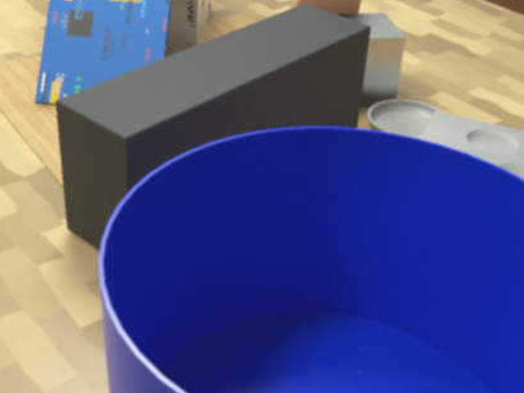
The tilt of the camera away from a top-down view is 56°.
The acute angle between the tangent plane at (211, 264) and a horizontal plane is 88°.
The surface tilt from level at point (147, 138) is 90°.
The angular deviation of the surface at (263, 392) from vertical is 90°.
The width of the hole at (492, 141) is 3.0 centimeters.
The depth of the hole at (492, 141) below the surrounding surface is 0.3 centimeters.
